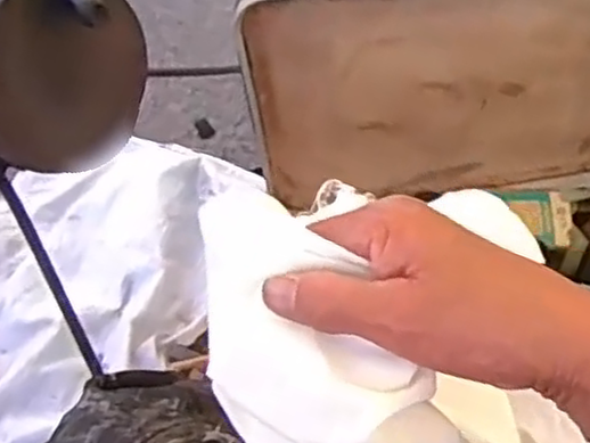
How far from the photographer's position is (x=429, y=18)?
867 millimetres

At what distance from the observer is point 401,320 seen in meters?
0.273

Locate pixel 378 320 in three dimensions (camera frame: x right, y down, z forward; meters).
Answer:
(0.030, 0.035, 0.279)

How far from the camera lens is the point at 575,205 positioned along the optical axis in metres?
1.015

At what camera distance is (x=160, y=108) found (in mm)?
1374

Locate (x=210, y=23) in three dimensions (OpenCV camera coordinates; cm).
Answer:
(-15.1, -36.6, 155.6)

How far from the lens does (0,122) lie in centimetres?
73.1

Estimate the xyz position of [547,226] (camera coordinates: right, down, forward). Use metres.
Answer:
(0.330, 0.005, 1.001)

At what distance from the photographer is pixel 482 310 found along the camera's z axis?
26.3cm

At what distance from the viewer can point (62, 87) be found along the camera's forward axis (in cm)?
75.7

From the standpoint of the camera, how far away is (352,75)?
0.923 m

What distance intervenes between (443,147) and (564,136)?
0.161 meters

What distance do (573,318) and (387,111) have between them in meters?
0.730

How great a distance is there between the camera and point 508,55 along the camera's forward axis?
3.015 feet

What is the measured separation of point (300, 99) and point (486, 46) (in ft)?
0.739

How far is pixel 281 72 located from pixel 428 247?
66.4 centimetres
